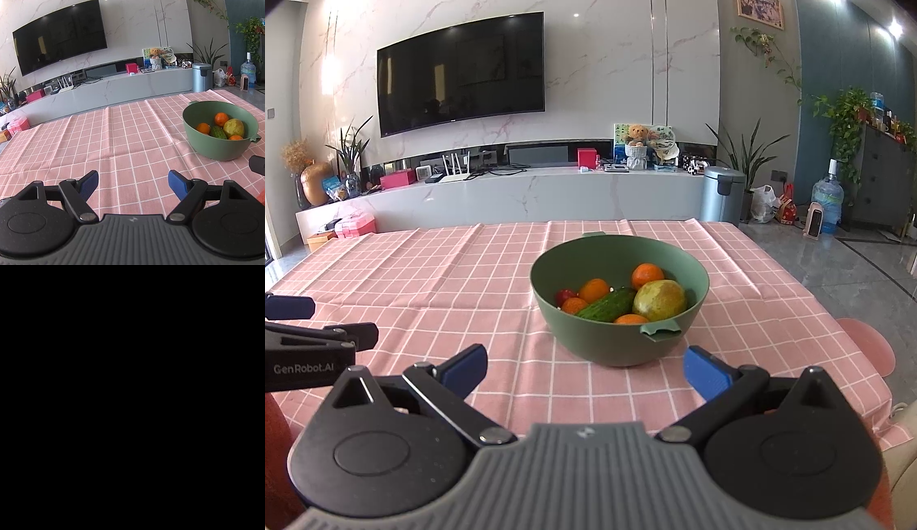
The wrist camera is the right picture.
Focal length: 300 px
(1) Is it more than 3 m from the camera to the grey pedal bin located at (x=720, y=191)?
Solution: No.
(2) between the green bowl located at (x=621, y=346) and the table located at (x=427, y=260) which is further from camera
Answer in a sentence.
Solution: Of the green bowl located at (x=621, y=346) and the table located at (x=427, y=260), the one farther from the camera is the table.
(3) Can you see whether the small red fruit located at (x=565, y=295) or the long marble media console located at (x=529, y=196) is farther from the camera? Answer in a sentence.
Solution: Ranking the small red fruit located at (x=565, y=295) and the long marble media console located at (x=529, y=196) by depth, the farther comes out as the long marble media console.
(4) How far is the small tab handle located at (x=660, y=330) from where the picture was taken, in m? Answer in a sentence.
Solution: The distance from the camera to the small tab handle located at (x=660, y=330) is 0.24 m.
(5) What is the depth value of the yellow-green pear located at (x=659, y=301), in m? Answer in a sentence.
Solution: The camera's distance to the yellow-green pear located at (x=659, y=301) comes out to 0.32 m.
